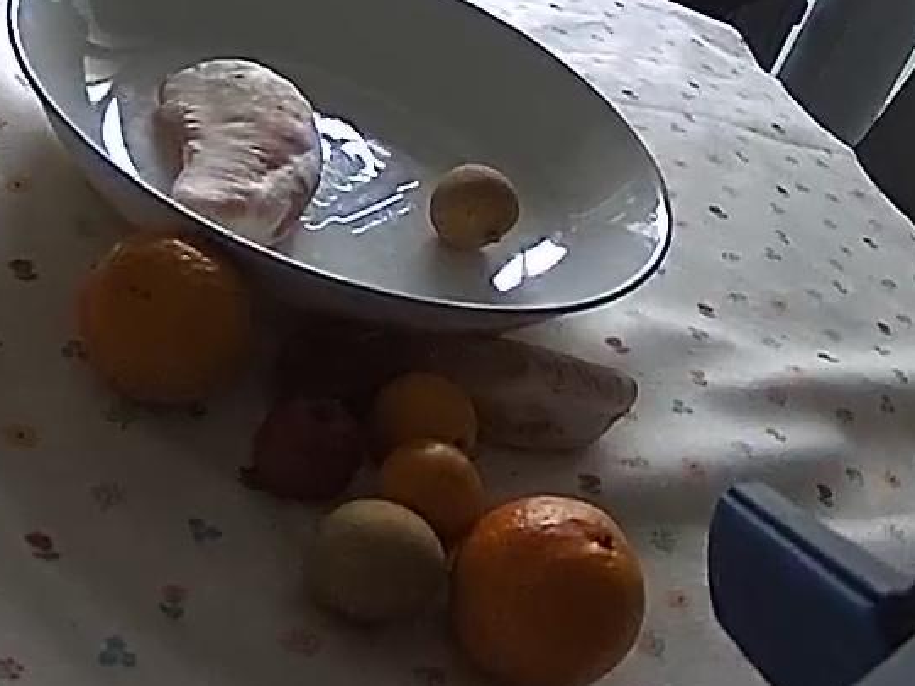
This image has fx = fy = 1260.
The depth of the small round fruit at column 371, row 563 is 25 centimeters.
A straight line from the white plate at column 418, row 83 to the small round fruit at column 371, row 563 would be 23 centimeters long.
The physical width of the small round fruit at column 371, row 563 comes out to 3 centimeters.
